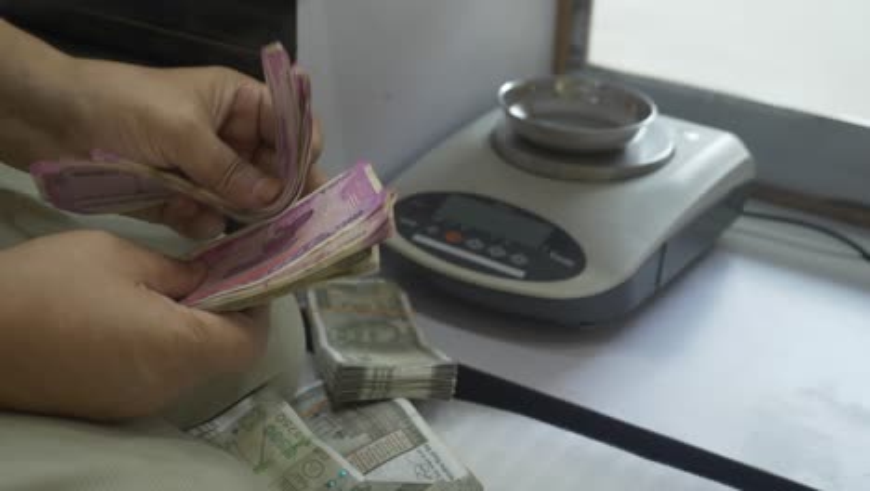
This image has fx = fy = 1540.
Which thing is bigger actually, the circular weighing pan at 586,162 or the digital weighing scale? digital weighing scale
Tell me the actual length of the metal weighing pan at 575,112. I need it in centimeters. 12.2
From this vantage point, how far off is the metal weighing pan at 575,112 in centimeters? 121.4
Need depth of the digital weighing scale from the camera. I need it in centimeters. 111.1
